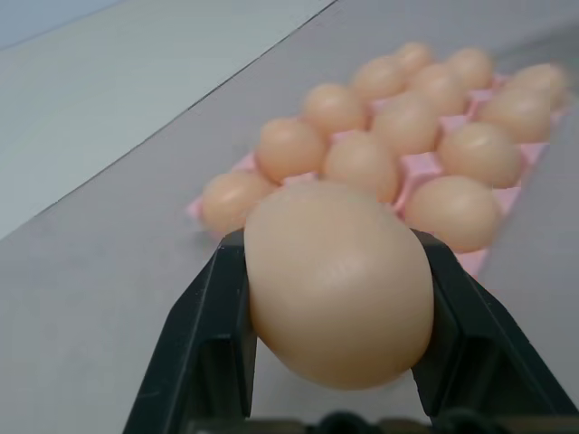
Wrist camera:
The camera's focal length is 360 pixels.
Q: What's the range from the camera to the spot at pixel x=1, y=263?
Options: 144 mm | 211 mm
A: 211 mm
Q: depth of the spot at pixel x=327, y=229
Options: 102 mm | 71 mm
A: 71 mm
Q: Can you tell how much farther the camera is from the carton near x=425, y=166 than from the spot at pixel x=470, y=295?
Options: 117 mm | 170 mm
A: 117 mm
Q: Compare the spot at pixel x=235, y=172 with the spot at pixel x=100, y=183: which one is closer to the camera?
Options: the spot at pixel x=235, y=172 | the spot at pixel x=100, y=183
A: the spot at pixel x=235, y=172
